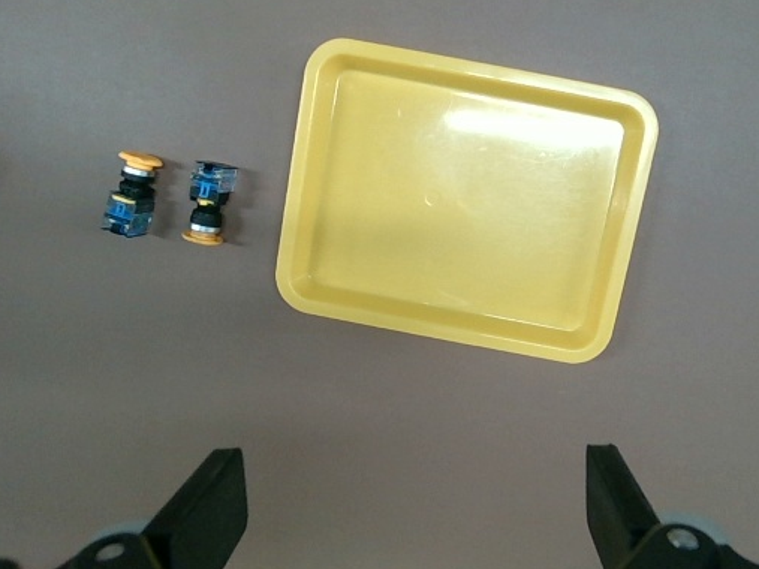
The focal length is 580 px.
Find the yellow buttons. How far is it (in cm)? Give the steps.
Pixel: (132, 193)
Opposite edges: (123, 236), (146, 155)
Apparent span = √((146 − 123)² + (236 − 155)²) = 84 px
Actual span ≈ 8.2 cm
Depth = focal length × actual span ÷ apparent span = 580 × 8.2 ÷ 84 = 56.6 cm
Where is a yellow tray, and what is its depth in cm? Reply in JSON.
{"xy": [294, 259], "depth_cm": 56.6}
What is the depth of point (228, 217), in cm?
58.8
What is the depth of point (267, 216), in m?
0.586
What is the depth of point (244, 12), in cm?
55.9
